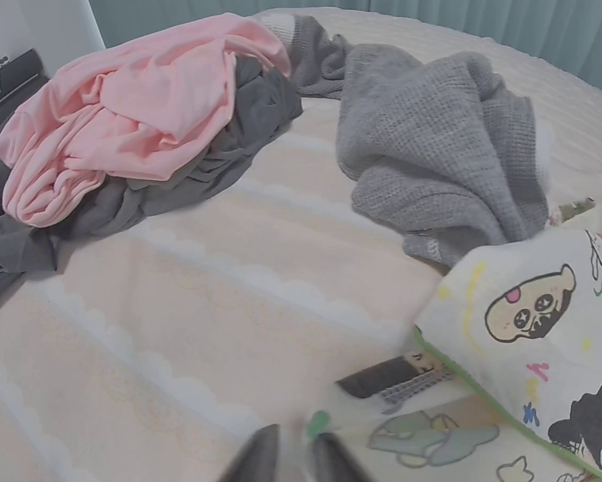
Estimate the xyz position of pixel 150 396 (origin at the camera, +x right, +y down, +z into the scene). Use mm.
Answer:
(-80, 80, 121)

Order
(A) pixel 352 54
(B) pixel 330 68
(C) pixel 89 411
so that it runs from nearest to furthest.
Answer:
(C) pixel 89 411 < (A) pixel 352 54 < (B) pixel 330 68

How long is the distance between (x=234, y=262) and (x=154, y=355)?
75 millimetres

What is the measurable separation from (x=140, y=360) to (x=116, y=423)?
0.038m

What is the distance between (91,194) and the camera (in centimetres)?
18.0

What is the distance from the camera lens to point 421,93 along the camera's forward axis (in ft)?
0.495

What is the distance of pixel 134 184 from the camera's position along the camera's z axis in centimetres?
18.4

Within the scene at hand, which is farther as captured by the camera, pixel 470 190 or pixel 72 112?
pixel 72 112

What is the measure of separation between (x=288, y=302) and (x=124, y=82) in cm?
19.9

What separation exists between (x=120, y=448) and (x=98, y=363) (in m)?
0.053

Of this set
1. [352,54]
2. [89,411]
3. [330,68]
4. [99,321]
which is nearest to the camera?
[89,411]

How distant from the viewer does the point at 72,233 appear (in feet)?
0.593

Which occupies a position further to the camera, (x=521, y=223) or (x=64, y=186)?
(x=64, y=186)

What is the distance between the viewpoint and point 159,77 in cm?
18.7

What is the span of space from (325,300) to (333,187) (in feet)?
0.327

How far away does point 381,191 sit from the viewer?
17.7cm

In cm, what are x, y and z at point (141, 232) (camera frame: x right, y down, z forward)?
(-12.2, -1.0, 19.9)

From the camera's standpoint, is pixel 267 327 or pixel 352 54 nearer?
pixel 267 327

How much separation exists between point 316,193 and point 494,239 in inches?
5.12

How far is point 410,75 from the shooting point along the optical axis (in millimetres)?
168

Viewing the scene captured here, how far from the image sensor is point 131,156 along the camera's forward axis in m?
0.169

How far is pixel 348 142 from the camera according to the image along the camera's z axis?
20.8 centimetres

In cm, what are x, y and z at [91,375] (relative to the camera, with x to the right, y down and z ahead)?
(-12.3, 7.4, 12.6)
